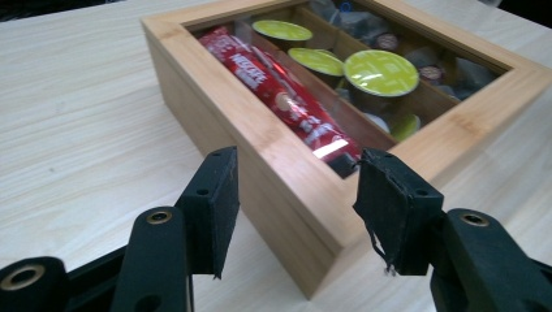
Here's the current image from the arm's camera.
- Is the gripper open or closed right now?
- It is open.
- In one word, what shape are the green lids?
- Round
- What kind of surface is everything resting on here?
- Everything rests on a pale surface with a light wood-grain look.
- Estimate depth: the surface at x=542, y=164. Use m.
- Looks like 0.268 meters.
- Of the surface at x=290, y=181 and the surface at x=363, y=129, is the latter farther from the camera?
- yes
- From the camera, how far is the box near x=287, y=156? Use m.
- It's about 0.141 meters away.
